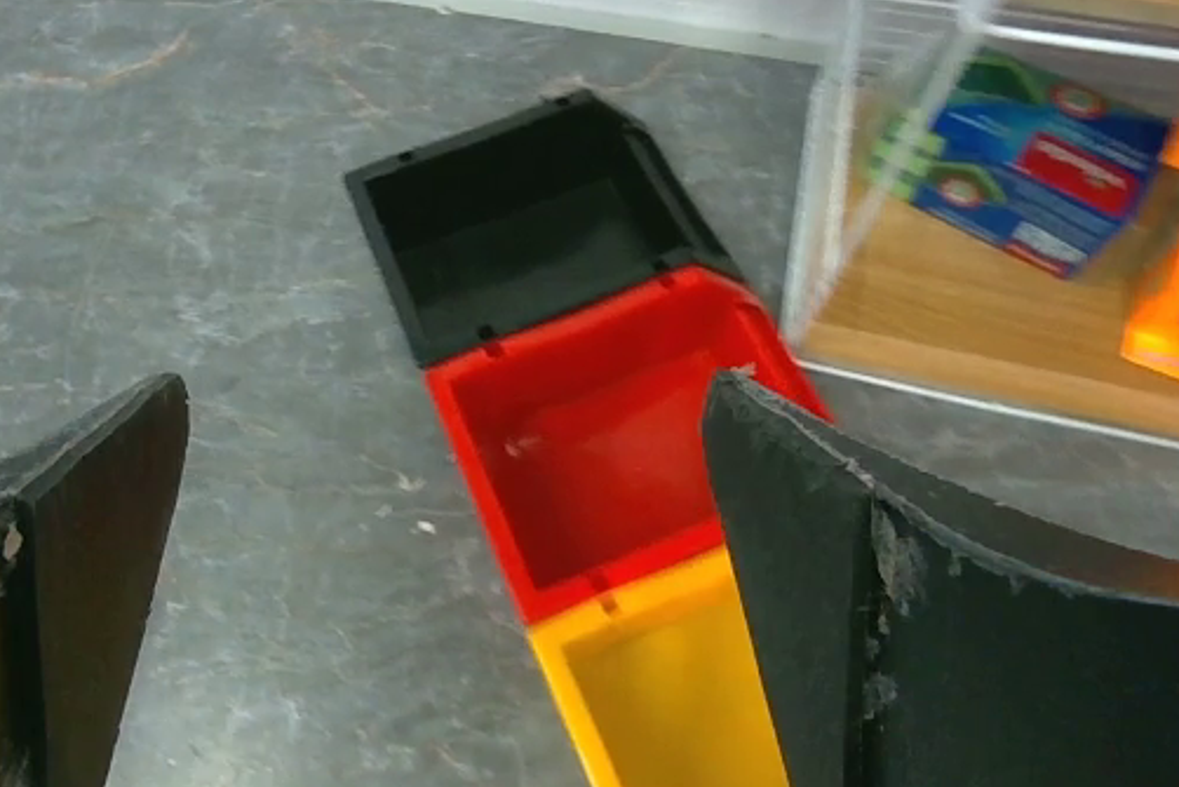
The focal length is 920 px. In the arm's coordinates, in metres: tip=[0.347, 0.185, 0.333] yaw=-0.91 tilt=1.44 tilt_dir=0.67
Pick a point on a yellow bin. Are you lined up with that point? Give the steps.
Yellow bin: pixel (654, 680)
Where the gripper would land, going straight down: (503, 693)
Error right in the picture ≈ 0.069 m
Error up in the picture ≈ 0.004 m
Picture right, in the arm's axes = (cos(yaw), sin(yaw)) = (cos(-0.91), sin(-0.91)) = (0.614, -0.790)
Picture up, in the arm's axes = (-sin(yaw), cos(yaw)) = (0.790, 0.614)
Move = error right × picture right + error up × picture up = 0.069 × (0.614, -0.790) + 0.004 × (0.790, 0.614) = (0.046, -0.052) m
Target = tip + move = (0.347, 0.185) + (0.046, -0.052) = (0.393, 0.133) m
Length of the move = √(0.046² + (-0.052)²) = 0.069 m
Lined up (within 0.02 m)? 0.069 ≥ 0.02, so no
